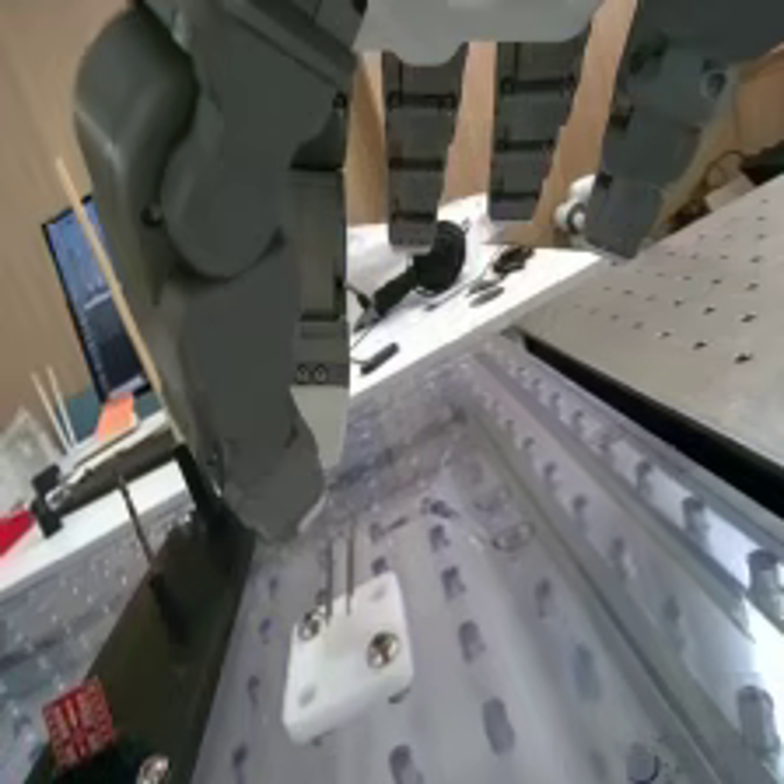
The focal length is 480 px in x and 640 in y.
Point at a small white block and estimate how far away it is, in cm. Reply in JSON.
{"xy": [334, 680], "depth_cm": 14.3}
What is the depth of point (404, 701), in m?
0.14
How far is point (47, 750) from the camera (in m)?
0.18
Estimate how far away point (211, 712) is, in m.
0.17
